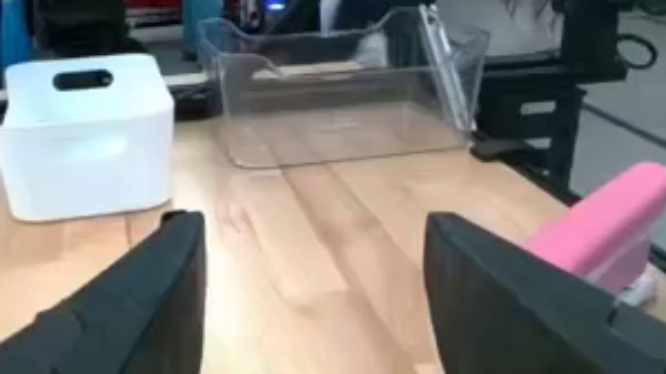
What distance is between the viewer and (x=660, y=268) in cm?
49.9

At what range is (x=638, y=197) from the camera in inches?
16.66

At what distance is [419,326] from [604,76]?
1.950 ft

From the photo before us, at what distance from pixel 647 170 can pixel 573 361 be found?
1.343 ft

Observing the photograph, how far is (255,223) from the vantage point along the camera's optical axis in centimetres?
54.2

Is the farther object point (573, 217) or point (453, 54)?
point (453, 54)

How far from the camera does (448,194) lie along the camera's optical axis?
1.957ft

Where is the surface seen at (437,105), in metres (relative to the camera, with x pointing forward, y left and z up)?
(0.677, -0.095, 0.076)

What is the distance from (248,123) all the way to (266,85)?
0.121 ft

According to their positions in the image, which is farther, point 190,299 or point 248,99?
point 248,99

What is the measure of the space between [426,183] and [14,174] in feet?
1.081

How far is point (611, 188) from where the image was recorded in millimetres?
434

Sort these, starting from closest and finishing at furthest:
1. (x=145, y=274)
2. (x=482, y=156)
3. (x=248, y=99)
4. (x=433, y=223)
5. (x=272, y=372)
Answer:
(x=145, y=274) < (x=433, y=223) < (x=272, y=372) < (x=248, y=99) < (x=482, y=156)

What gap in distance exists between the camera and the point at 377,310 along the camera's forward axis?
44.6 centimetres

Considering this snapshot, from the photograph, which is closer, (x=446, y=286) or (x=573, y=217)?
(x=446, y=286)

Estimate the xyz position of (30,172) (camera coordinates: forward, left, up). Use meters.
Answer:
(0.513, 0.224, 0.010)

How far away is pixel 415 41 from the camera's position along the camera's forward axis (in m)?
0.799

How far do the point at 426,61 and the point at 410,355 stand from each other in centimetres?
45.0

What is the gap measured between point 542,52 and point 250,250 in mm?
615

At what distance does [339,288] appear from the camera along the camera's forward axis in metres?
0.465

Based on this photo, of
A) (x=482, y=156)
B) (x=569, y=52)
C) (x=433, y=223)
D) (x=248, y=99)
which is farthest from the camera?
(x=569, y=52)

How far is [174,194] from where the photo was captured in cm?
58.8

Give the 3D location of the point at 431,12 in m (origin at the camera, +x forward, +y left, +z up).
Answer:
(0.788, -0.105, 0.191)
